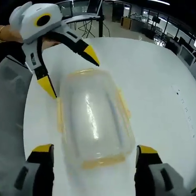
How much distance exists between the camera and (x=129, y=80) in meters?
0.267

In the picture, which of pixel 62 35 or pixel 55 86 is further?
pixel 55 86

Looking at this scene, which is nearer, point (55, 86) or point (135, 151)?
point (135, 151)

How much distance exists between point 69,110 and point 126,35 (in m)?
3.626

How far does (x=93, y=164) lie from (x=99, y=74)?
257 millimetres

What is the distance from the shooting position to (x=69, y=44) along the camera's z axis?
0.140 m

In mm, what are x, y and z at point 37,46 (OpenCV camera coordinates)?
(-106, -98, 106)

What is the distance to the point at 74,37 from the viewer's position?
13.3 centimetres

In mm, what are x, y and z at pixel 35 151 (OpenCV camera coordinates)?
(-69, 57, 63)

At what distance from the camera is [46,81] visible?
127 mm

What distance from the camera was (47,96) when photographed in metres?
0.230

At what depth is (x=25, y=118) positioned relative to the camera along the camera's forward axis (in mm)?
188

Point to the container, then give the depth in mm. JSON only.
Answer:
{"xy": [93, 118], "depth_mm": 200}

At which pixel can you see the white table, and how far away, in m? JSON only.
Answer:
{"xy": [159, 94], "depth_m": 0.246}

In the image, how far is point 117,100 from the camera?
0.747 feet

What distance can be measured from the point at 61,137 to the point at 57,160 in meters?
0.059

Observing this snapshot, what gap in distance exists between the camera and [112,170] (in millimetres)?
137

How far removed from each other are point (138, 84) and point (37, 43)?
0.969 feet

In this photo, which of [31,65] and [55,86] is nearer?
[31,65]
